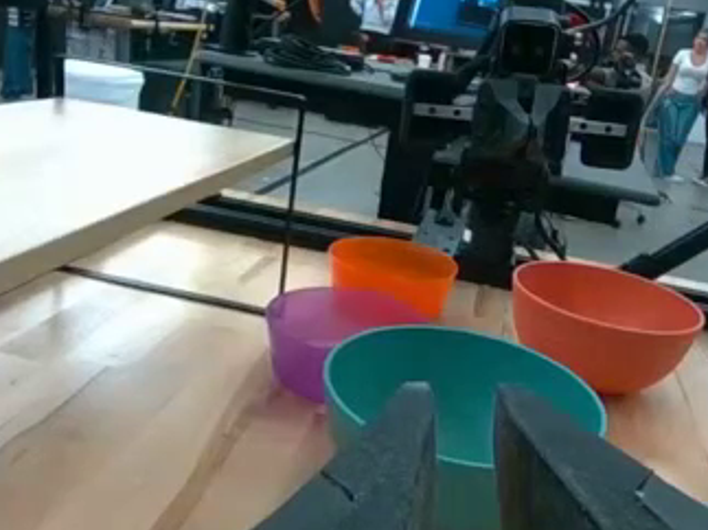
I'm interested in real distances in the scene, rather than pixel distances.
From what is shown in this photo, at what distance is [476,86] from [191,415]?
342 mm

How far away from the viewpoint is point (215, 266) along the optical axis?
698 millimetres

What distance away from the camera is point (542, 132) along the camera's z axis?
53.9 centimetres

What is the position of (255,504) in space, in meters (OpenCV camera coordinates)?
(-0.052, 0.127, 0.375)

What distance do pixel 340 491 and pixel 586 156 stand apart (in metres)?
0.558

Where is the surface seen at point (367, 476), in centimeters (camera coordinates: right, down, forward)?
(0.1, 2.2, 7.3)

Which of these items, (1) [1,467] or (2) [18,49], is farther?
(2) [18,49]

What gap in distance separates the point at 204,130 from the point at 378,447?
0.488m

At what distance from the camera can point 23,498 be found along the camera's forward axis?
35.9 cm

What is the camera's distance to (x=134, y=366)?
1.621 feet

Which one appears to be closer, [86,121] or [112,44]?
[86,121]

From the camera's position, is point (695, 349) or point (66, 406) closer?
point (66, 406)

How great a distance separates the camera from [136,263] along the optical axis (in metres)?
0.670

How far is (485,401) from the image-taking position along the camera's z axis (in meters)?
0.441

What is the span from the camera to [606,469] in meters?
0.073

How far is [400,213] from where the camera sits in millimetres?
1153

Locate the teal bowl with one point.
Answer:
(538, 382)

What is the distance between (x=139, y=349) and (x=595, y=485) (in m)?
0.485
